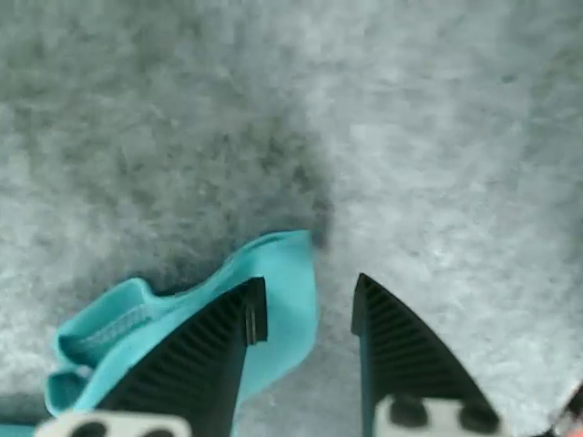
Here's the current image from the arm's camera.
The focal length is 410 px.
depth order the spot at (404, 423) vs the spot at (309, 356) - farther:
the spot at (309, 356)
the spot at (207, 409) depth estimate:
8.2 cm
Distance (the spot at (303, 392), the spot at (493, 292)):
9.2 cm
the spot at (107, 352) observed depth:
14.1 cm
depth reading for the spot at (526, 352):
18.7 cm
